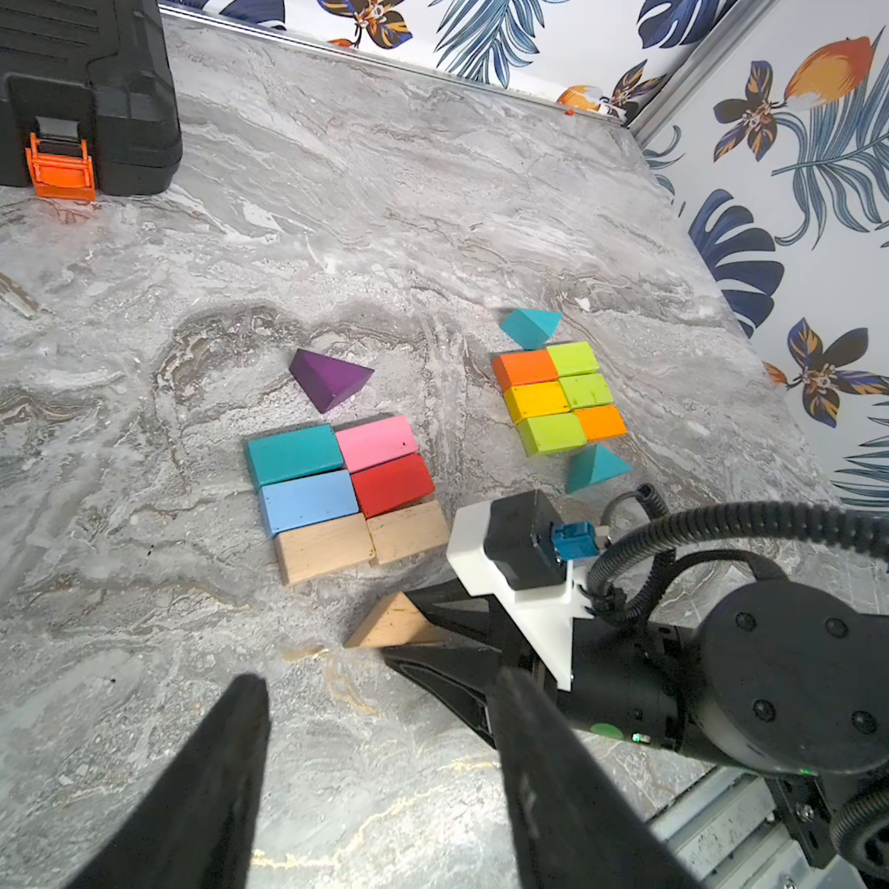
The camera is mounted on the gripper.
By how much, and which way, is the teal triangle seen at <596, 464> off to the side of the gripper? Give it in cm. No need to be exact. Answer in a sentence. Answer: The off-center distance of the teal triangle seen at <596, 464> from the gripper centerline is 18 cm right.
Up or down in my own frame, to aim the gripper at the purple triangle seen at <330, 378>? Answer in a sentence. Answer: In the gripper frame, the vertical direction toward the purple triangle seen at <330, 378> is down.
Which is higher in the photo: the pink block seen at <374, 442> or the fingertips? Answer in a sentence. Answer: In the photo, the pink block seen at <374, 442> appears higher than the fingertips.
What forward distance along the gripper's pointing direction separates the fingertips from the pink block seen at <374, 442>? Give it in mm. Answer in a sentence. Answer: Looking down the gripper's axis, the fingertips are behind the pink block seen at <374, 442> by 250 mm.
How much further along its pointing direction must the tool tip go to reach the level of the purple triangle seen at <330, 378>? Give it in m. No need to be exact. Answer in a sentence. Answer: The purple triangle seen at <330, 378> lies ahead of the gripper tips, along the gripper axis, by 0.28 m.
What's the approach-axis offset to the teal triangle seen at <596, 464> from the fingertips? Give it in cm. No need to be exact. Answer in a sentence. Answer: Counting only the direction the gripper points, the teal triangle seen at <596, 464> is ahead of the jaw tips by 30 cm.
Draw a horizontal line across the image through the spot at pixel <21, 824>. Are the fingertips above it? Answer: Yes.
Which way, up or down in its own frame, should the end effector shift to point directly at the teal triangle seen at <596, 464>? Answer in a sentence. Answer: For pointing at the teal triangle seen at <596, 464>, the required vertical shift in the end effector's frame is down.
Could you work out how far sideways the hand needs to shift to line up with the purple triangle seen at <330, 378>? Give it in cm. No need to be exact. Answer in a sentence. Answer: The lateral shift required before the jaws line up with the purple triangle seen at <330, 378> is 4 cm left.
